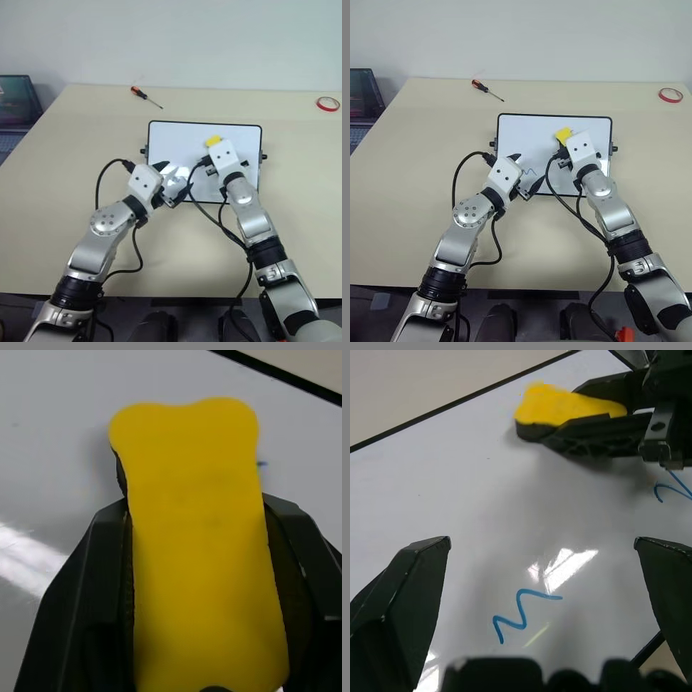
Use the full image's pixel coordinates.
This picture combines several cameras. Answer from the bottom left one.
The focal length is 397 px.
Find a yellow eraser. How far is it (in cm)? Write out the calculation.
Position in the image: (200, 547)
Opposite edges: (183, 405), (214, 686)
Size in the image = sqrt((214 - 183)^2 + (686 - 405)^2) = 283 px
True size ≈ 6.1 cm
Depth = focal length * true size / size in the image = 397 * 6.1 / 283 = 8.6 cm
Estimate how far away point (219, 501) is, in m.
0.087
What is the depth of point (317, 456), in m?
0.114
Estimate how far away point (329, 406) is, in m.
0.119
